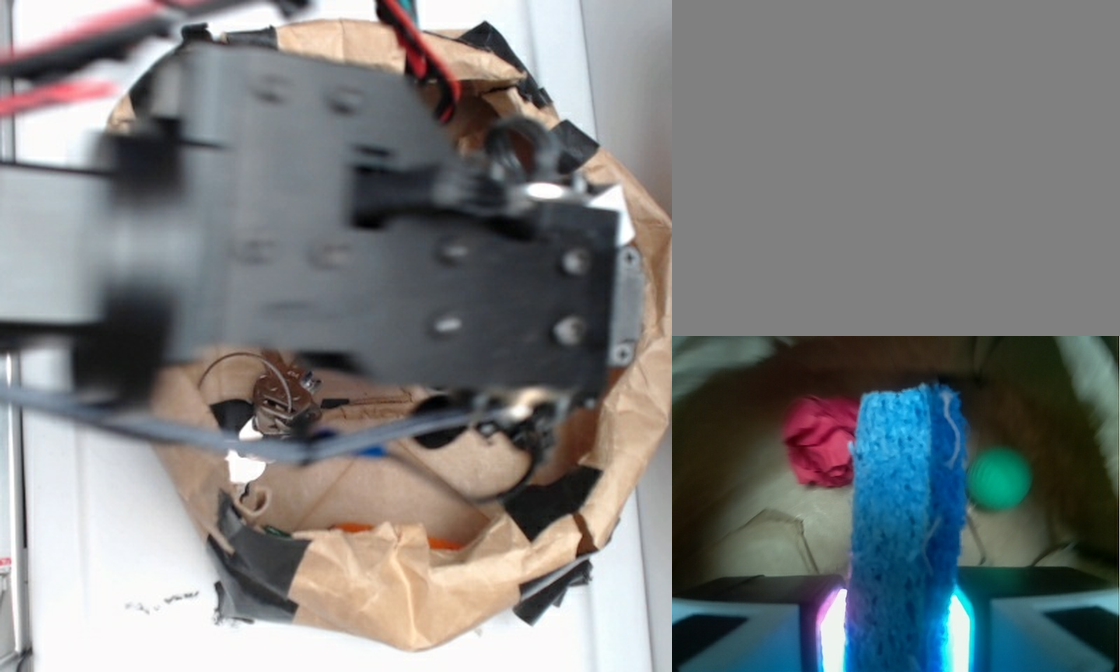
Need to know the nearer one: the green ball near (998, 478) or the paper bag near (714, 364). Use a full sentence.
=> Between the green ball near (998, 478) and the paper bag near (714, 364), the one that comes first in depth is the paper bag.
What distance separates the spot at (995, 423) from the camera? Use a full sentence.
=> From the viewpoint of this photo, the spot at (995, 423) is 16.1 centimetres away.
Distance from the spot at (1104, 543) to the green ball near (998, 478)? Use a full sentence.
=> The distance of the green ball near (998, 478) from the spot at (1104, 543) is about 8.0 centimetres.
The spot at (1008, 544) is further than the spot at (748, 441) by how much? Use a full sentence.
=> The difference in camera distance, the spot at (1008, 544) minus the spot at (748, 441), is 4.0 centimetres.
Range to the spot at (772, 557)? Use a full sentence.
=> In camera coordinates, the spot at (772, 557) has a depth of 14.7 centimetres.
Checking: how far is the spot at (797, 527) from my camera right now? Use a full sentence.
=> From the lens, the spot at (797, 527) is about 15.0 centimetres away.
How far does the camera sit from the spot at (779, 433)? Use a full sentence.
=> Relative to the camera, the spot at (779, 433) sits at a depth of 13.9 centimetres.
